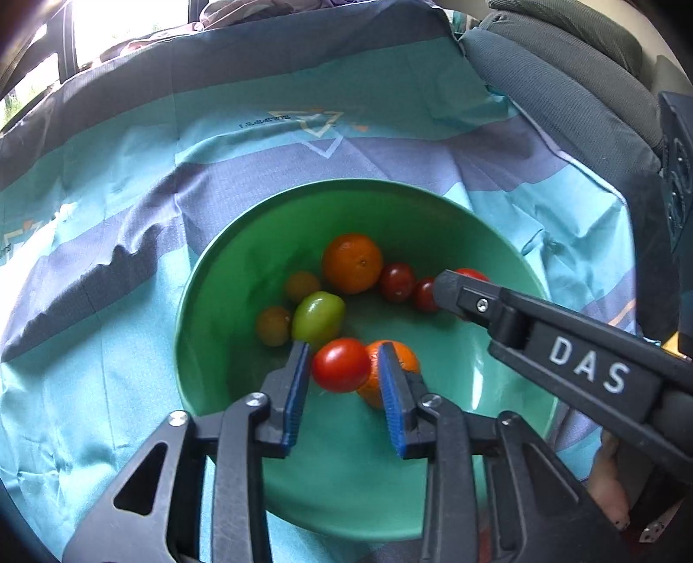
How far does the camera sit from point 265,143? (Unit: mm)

About 320 mm

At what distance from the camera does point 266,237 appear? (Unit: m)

About 0.16 m

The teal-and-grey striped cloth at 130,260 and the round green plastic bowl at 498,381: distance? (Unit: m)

About 0.30 m

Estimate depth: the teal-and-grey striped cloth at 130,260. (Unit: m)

About 0.17 m

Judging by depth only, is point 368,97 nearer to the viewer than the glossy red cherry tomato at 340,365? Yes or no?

No

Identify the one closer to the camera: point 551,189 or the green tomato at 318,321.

The green tomato at 318,321

